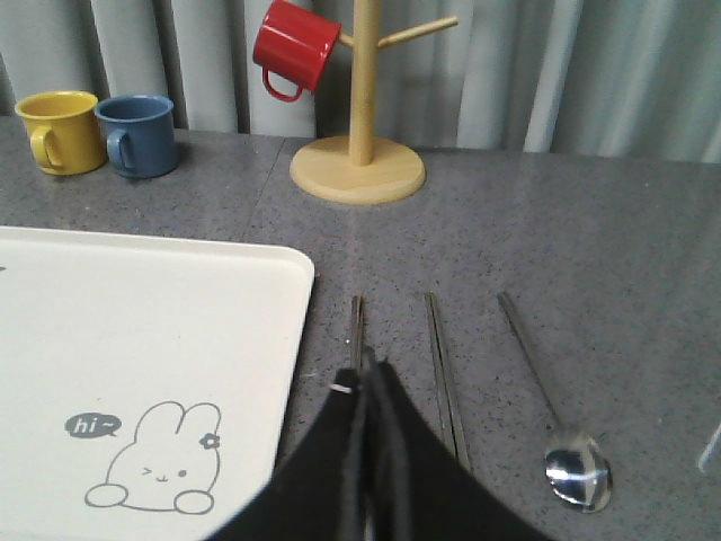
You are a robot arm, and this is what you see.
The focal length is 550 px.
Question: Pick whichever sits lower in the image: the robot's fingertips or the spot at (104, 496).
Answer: The spot at (104, 496).

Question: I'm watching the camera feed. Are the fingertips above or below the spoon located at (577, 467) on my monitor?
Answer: Above.

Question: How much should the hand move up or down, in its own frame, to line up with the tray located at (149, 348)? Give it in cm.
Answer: Down: 12.2 cm.

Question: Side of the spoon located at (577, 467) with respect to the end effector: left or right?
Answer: Right.

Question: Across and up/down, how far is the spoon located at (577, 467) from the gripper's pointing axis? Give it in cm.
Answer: Right: 12.2 cm, down: 15.4 cm.

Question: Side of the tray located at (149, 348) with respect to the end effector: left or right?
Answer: Left.

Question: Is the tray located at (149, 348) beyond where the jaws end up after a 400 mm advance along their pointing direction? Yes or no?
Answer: No.

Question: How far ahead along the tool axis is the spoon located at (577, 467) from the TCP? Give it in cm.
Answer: Approx. 16.2 cm.

